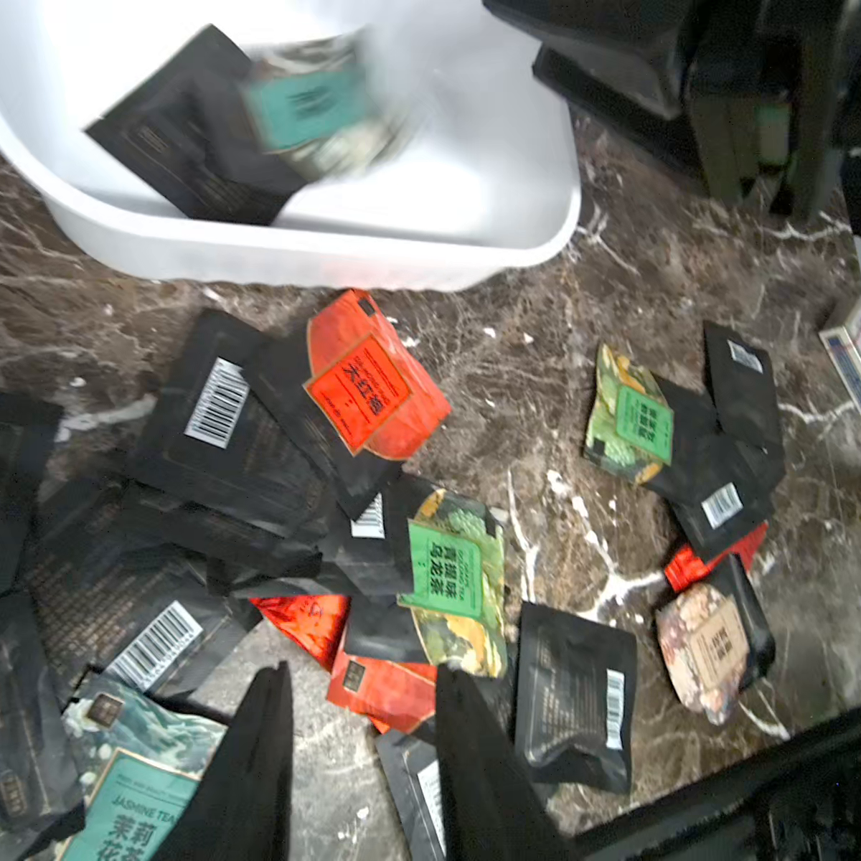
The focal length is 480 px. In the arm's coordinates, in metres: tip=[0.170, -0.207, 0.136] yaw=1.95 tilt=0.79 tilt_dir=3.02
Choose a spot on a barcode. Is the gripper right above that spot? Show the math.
Barcode: at (213, 420)
Going straight down, the gripper lands at: (255, 608)
Offset right in the picture ≈ -0.021 m
Offset up in the picture ≈ 0.069 m
Picture right, in the arm's axes = (cos(yaw), sin(yaw)) = (cos(1.95), sin(1.95)) = (-0.370, 0.929)
Picture up, in the arm's axes = (-sin(yaw), cos(yaw)) = (-0.929, -0.370)
Move = offset right · picture right + offset up · picture up = -0.021 · (-0.370, 0.929) + 0.069 · (-0.929, -0.370) = (-0.056, -0.045) m
Target = tip + move = (0.170, -0.207) + (-0.056, -0.045) = (0.114, -0.252) m
Length of the move = √((-0.056)² + (-0.045)²) = 0.072 m
Lined up (within 0.02 m)? 0.072 ≥ 0.02, so no
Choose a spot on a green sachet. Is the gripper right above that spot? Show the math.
Green sachet: at (629, 438)
Going straight down, the gripper lands at: (255, 608)
Offset right in the picture ≈ 0.236 m
Offset up in the picture ≈ 0.081 m
Picture right, in the arm's axes = (cos(yaw), sin(yaw)) = (cos(1.95), sin(1.95)) = (-0.370, 0.929)
Picture up, in the arm's axes = (-sin(yaw), cos(yaw)) = (-0.929, -0.370)
Move = offset right · picture right + offset up · picture up = 0.236 · (-0.370, 0.929) + 0.081 · (-0.929, -0.370) = (-0.163, 0.189) m
Target = tip + move = (0.170, -0.207) + (-0.163, 0.189) = (0.007, -0.018) m
Length of the move = √((-0.163)² + 0.189²) = 0.250 m
Lined up (within 0.02 m)? 0.250 ≥ 0.02, so no
